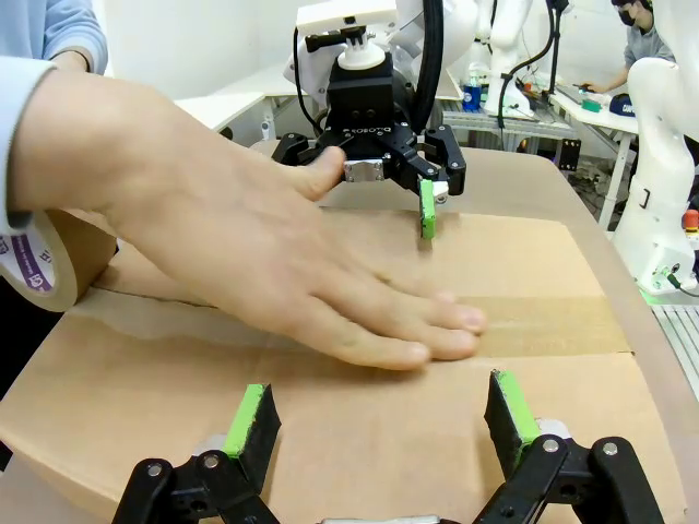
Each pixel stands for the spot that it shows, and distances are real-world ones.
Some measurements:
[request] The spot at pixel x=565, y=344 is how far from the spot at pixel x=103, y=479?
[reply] I'd say 234mm.
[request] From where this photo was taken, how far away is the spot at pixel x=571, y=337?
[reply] The spot at pixel x=571, y=337 sits about 189mm away.
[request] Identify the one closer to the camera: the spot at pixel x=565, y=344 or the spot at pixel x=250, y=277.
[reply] the spot at pixel x=250, y=277
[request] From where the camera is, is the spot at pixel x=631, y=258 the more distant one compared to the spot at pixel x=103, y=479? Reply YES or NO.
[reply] YES
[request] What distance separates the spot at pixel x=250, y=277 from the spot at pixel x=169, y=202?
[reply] 43mm
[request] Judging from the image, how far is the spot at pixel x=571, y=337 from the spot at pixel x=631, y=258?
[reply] Roughly 545mm in a straight line.
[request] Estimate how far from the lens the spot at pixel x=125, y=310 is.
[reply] About 212mm.
